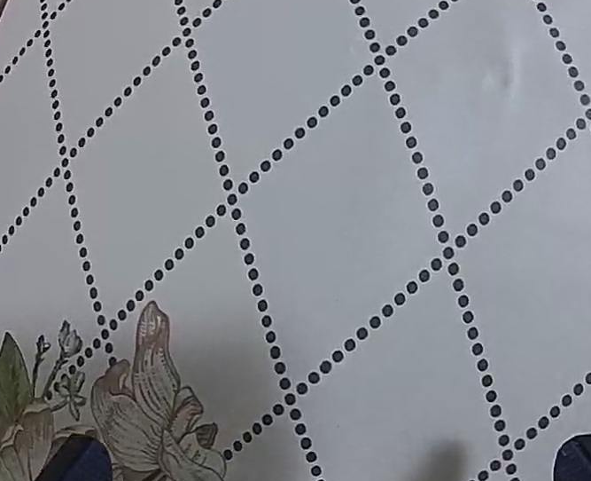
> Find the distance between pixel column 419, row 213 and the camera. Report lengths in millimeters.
Around 156 mm.
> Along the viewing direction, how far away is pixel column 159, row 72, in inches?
The camera is 7.0 in from pixel column 159, row 72.
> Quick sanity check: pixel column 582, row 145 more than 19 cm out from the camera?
nope
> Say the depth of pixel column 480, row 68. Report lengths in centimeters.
Its depth is about 15.5 cm.
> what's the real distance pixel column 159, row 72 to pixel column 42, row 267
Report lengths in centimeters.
Roughly 8.1 cm.
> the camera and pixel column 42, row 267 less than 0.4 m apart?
yep
